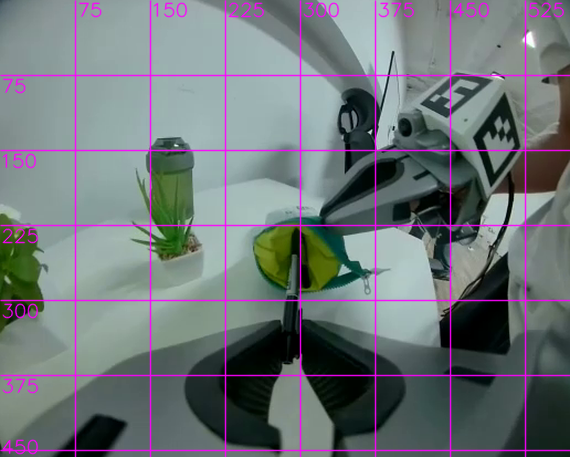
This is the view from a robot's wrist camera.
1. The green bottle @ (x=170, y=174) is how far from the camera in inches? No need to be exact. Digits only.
10
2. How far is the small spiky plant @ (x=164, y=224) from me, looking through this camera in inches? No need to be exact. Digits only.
6
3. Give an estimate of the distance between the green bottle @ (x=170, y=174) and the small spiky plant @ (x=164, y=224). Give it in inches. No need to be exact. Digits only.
6
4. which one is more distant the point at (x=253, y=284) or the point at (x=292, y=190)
point at (x=292, y=190)
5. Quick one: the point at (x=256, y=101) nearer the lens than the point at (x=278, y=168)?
yes
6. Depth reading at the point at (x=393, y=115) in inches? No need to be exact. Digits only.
53
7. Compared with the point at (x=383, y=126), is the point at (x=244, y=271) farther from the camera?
no
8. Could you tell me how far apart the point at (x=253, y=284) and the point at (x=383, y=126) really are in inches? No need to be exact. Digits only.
63
